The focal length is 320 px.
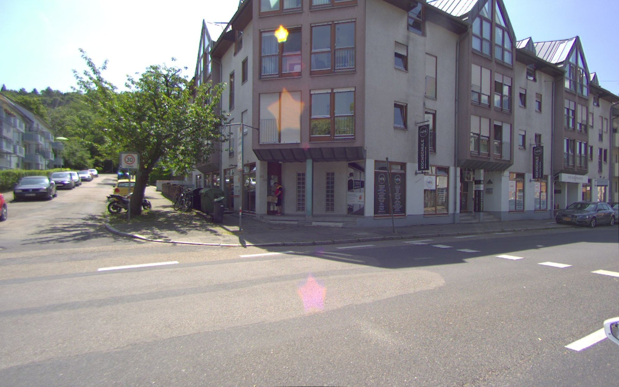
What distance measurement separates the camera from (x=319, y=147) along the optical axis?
13917 millimetres

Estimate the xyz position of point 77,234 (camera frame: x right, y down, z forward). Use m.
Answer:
(-7.49, 1.19, 10.12)

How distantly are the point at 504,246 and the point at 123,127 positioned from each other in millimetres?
13847

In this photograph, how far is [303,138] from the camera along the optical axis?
45.8ft

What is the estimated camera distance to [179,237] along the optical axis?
10238mm

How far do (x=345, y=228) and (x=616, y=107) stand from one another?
34.0m

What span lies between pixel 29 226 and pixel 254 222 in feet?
26.1

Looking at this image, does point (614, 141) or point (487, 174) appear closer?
point (487, 174)

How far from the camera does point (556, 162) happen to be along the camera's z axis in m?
24.1

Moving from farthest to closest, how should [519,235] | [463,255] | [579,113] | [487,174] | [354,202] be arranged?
1. [579,113]
2. [487,174]
3. [354,202]
4. [519,235]
5. [463,255]

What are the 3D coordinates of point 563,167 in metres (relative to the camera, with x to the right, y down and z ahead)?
(19.56, -2.14, 24.65)

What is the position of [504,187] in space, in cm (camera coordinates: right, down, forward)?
(1272, -52, 2100)

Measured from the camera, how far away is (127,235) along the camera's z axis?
34.4 feet

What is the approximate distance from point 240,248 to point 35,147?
55.9 m

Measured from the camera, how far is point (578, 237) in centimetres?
1173

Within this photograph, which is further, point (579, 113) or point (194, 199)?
point (579, 113)

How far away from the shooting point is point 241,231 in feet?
38.1

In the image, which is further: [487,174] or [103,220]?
[487,174]

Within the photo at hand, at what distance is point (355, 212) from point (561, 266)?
29.1ft

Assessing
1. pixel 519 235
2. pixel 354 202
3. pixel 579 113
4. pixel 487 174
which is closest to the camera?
pixel 519 235

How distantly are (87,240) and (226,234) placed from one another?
13.2 feet

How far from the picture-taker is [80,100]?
11264 mm

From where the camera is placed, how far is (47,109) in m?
61.6
